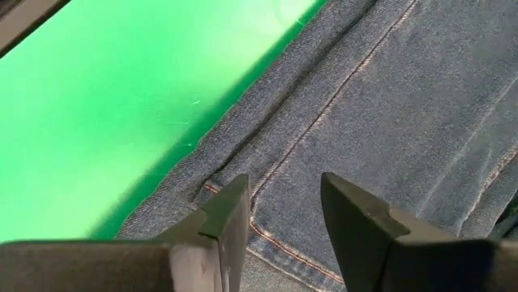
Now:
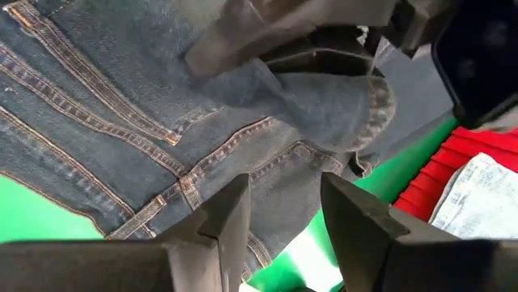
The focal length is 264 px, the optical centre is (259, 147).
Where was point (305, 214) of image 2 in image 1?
out of view
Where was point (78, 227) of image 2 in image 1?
out of view
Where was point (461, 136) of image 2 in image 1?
out of view
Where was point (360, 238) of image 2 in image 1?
on the gripper
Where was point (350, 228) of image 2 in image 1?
on the gripper
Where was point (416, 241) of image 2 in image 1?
on the gripper
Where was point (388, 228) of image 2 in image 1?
on the gripper
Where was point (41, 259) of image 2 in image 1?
on the gripper
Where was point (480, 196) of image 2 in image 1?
out of view
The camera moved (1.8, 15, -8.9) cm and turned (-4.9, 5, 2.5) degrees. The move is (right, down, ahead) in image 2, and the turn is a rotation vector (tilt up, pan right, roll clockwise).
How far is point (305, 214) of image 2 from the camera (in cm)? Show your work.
Same point in image 1: out of view, so can't triangulate
Estimated depth ≈ 31.2 cm
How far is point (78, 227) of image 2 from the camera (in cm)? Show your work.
Same point in image 1: out of view, so can't triangulate
Estimated depth ≈ 26.6 cm
